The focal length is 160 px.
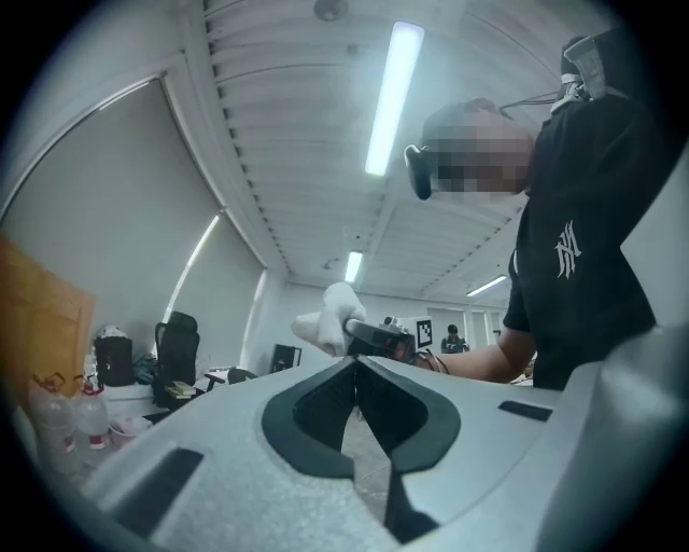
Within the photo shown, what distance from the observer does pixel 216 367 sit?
202.3 cm

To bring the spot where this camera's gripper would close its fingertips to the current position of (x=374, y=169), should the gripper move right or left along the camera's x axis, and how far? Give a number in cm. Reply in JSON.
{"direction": "right", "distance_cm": 21.5}

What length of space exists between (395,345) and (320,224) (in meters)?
2.60

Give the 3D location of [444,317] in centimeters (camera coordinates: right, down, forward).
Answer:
(308.7, 136.7, 475.0)

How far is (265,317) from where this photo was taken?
11.361 feet

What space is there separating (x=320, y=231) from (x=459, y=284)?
3.84 metres

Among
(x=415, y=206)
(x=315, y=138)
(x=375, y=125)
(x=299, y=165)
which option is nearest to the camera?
(x=375, y=125)

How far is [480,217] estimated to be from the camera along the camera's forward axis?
197.8cm

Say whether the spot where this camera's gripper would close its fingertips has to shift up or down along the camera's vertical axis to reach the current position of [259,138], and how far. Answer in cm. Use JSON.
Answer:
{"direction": "up", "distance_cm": 156.9}

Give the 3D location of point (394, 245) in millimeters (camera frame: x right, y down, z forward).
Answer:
(847, -565, 2932)

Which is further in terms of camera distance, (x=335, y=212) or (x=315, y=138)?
(x=335, y=212)

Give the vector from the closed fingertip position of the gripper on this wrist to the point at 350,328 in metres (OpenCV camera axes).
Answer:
(-0.006, 0.032, 0.146)

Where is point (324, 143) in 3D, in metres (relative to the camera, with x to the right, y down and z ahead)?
(-0.259, -1.389, 1.422)

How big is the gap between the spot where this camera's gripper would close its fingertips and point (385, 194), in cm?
216.8

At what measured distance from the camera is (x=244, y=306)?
2905 millimetres

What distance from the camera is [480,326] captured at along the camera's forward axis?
4.69 meters

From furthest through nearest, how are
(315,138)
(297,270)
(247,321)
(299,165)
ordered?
(297,270), (247,321), (299,165), (315,138)

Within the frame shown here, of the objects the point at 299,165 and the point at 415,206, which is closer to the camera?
the point at 299,165

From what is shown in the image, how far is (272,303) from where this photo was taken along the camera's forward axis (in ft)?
12.57

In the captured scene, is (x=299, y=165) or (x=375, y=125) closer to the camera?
(x=375, y=125)

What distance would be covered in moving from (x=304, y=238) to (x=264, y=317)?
2029 mm

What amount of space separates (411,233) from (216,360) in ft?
12.76

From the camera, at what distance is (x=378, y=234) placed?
2.41 metres

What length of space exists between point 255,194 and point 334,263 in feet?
7.22

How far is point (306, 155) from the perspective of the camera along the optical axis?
1555mm

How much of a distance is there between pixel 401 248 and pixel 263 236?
2.62m

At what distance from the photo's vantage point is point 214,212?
1.73 metres
